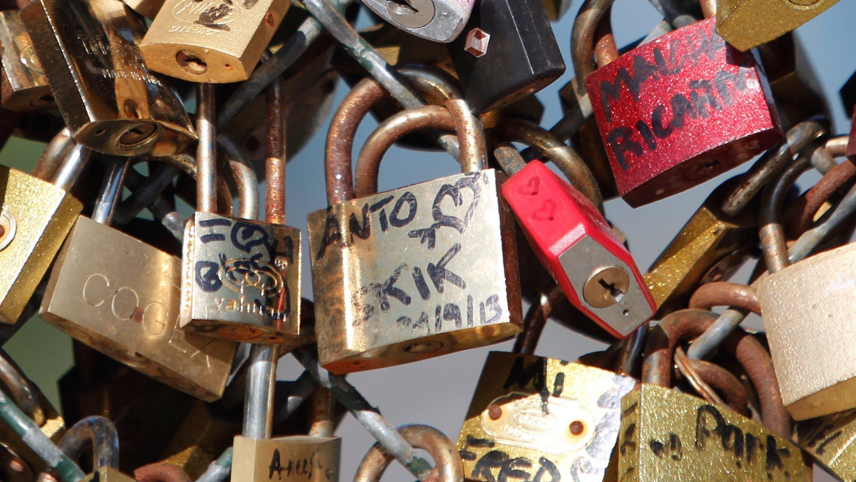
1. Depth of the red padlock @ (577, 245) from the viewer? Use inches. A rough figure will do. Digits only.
14
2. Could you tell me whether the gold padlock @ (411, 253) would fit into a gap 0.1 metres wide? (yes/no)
yes
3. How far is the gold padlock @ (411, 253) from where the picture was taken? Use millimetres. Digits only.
366
